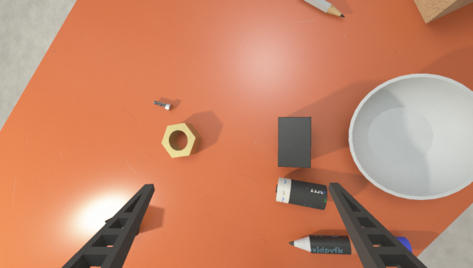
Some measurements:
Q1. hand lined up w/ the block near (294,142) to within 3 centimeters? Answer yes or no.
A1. no

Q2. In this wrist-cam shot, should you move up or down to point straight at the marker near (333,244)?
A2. down

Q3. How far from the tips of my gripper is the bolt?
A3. 18.2 centimeters

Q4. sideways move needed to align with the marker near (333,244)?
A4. right 9.8 centimeters

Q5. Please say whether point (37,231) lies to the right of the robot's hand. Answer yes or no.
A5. no

